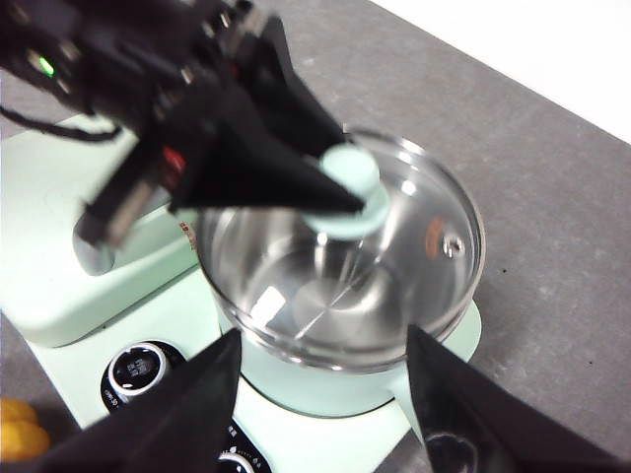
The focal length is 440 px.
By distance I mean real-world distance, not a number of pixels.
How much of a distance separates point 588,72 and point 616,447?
1.452ft

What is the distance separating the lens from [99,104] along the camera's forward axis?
0.184m

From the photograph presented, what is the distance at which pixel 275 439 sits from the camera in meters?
0.270

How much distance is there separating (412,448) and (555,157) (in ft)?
1.288

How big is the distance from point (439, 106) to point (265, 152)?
0.454m

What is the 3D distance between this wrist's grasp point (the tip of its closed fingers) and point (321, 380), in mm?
113

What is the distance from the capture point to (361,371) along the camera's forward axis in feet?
0.701

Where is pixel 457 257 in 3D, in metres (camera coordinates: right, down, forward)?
(0.075, 0.013, 0.250)

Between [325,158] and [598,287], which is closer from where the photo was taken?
[325,158]

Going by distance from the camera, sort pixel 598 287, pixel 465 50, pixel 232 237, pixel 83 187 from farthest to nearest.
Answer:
pixel 465 50 > pixel 598 287 > pixel 83 187 > pixel 232 237

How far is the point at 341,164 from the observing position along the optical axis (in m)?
0.216

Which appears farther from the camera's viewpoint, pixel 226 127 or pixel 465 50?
pixel 465 50

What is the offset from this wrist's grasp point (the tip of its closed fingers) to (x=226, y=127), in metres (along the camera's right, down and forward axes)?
(-0.038, -0.071, 0.047)

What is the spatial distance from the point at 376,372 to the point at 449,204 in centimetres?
11.2

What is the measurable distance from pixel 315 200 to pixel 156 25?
9.4 cm

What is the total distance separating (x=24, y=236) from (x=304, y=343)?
216mm

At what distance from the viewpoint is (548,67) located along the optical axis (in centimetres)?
59.3

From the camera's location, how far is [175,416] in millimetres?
80

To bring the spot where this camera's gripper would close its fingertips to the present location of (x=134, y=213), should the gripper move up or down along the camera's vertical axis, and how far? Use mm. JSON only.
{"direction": "up", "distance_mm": 38}

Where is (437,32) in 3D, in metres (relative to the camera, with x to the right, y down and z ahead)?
(0.174, -0.311, 0.684)

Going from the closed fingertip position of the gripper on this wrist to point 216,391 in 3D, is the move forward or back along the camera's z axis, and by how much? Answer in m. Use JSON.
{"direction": "back", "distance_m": 0.024}

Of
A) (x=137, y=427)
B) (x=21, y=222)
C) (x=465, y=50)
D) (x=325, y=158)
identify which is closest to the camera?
(x=137, y=427)

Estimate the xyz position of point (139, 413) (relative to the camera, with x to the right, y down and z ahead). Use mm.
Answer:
(-33, 32, 79)

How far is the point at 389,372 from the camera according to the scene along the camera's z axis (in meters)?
0.222

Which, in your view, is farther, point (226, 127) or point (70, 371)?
point (70, 371)

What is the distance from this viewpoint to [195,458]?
9.0 centimetres

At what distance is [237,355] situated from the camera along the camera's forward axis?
0.115 metres
